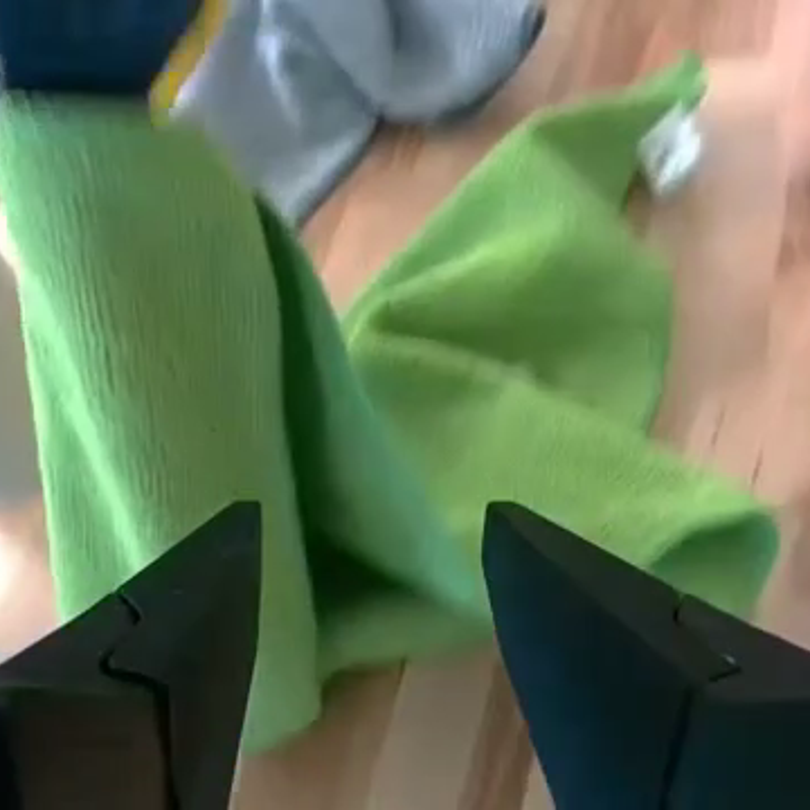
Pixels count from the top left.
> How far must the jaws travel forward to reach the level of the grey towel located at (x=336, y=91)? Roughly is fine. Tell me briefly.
Around 29 cm to go.
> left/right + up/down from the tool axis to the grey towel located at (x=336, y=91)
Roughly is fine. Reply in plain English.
0 cm to the left and 8 cm up, then it's aligned.
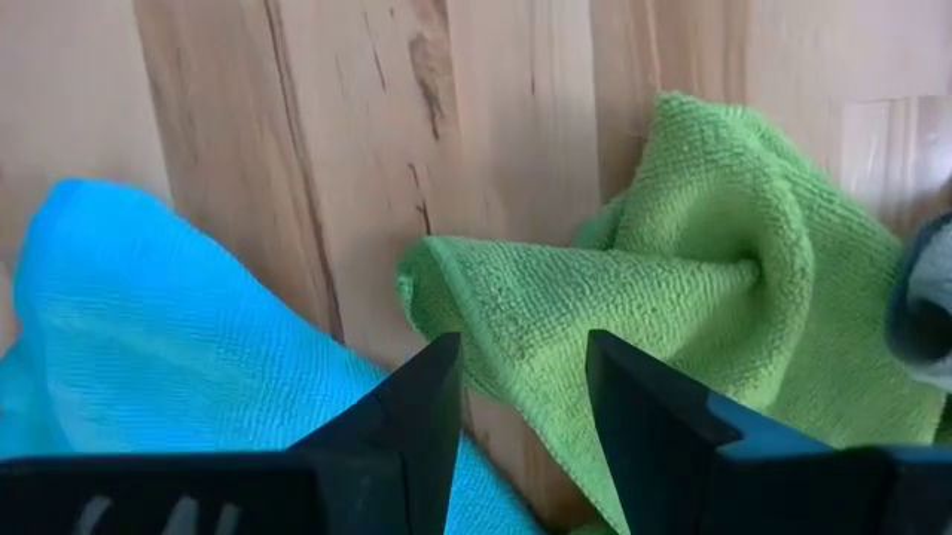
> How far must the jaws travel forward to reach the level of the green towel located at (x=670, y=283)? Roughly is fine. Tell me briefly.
Around 3 cm to go.
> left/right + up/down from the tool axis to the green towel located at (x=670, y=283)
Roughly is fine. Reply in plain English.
4 cm to the right and 1 cm up, then it's aligned.
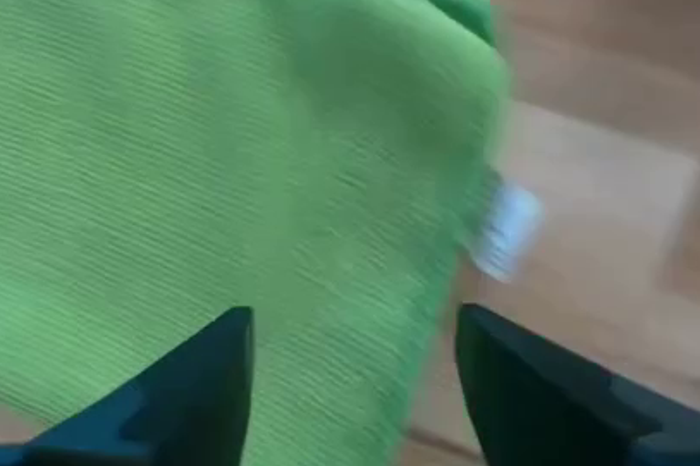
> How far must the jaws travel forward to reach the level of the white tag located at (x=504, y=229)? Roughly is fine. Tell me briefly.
Around 4 cm to go.
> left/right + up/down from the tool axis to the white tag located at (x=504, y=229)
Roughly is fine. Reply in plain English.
4 cm to the right and 1 cm up, then it's aligned.
